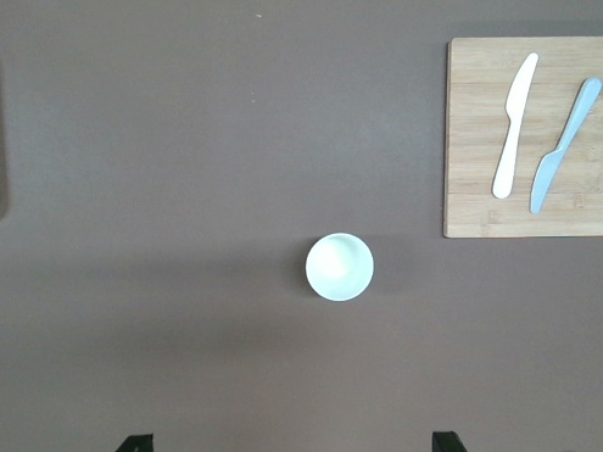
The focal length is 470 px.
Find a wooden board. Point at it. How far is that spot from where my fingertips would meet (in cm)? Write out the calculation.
Where the fingertips would meet: pixel (293, 440), depth ≈ 16.4 cm
Wooden board: pixel (598, 196), depth ≈ 59.0 cm
Forward = object depth - fingertip depth = 59.0 - 16.4 = 42.6 cm
Right of the fingertips ≈ 35.6 cm
Down from the fingertips ≈ -15.1 cm
Distance = sqrt(forward^2 + right^2 + down^2) = sqrt(42.6^2 + 35.6^2 + (-15.1)^2) = 57.5 cm
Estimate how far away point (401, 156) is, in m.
0.586
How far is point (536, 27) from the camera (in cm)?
56.4
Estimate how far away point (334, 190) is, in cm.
59.2
